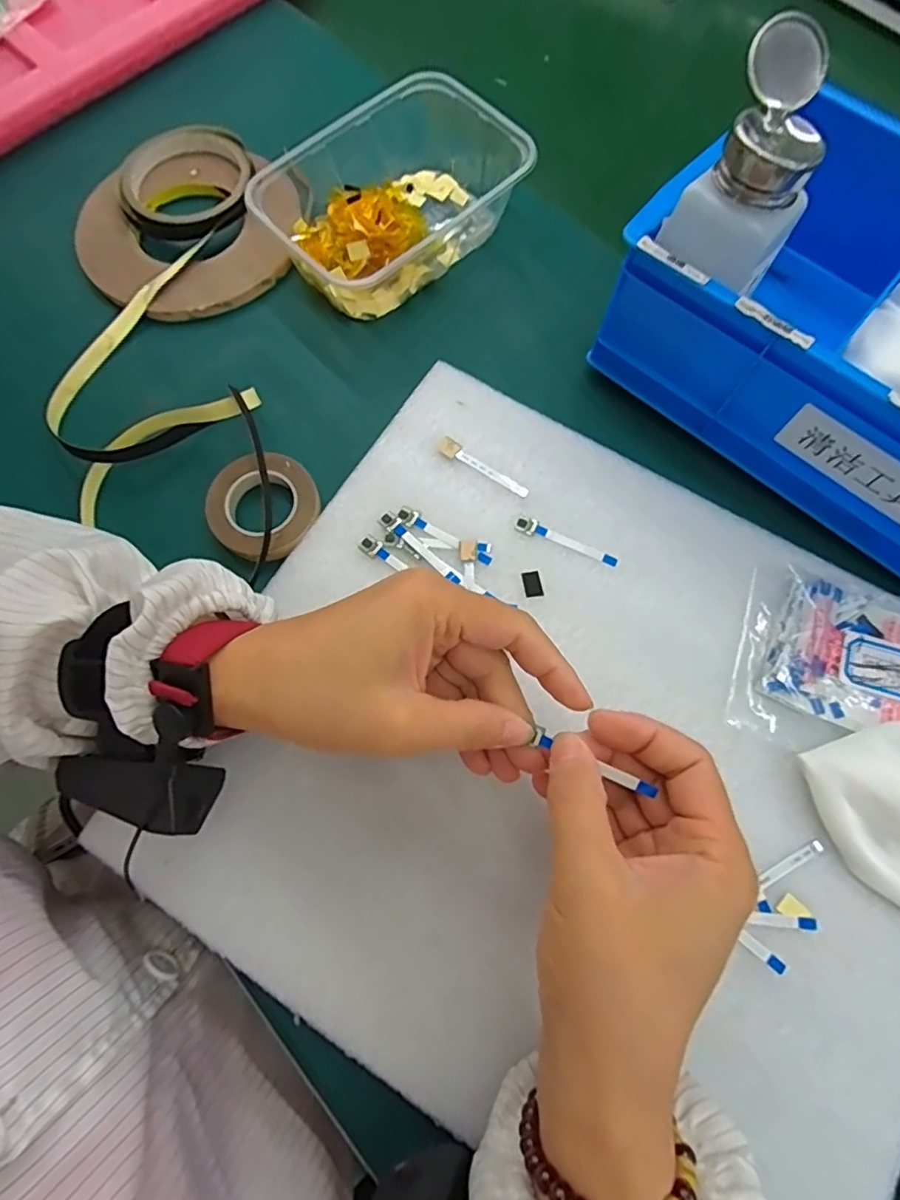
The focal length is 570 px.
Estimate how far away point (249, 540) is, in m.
0.325
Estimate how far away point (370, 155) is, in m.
0.356
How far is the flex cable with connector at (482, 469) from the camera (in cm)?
33.6
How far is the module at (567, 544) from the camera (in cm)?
32.3
